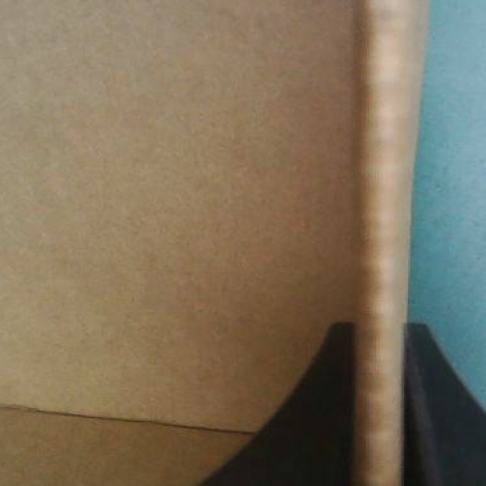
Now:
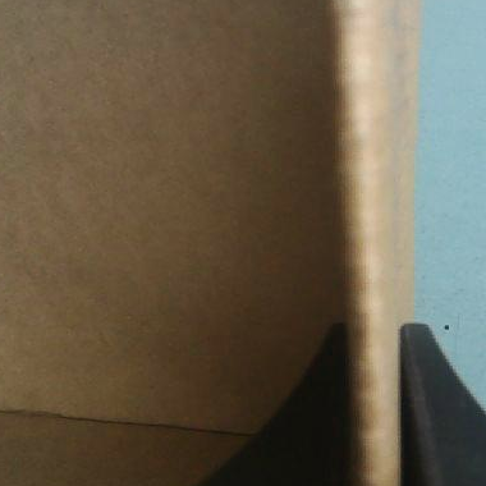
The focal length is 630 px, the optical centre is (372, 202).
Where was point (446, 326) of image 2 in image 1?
out of view
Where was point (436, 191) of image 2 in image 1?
out of view
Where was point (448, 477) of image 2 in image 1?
on the gripper
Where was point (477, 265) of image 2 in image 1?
out of view
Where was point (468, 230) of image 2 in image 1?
out of view
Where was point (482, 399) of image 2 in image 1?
out of view
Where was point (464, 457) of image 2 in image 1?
on the gripper
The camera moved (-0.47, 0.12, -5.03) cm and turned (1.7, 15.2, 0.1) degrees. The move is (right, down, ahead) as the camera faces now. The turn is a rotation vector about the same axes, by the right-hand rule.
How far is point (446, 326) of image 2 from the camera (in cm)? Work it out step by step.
In image 1: out of view, so can't triangulate
Depth ≈ 35.4 cm
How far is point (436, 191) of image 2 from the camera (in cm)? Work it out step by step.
In image 1: out of view, so can't triangulate
Depth ≈ 36.3 cm
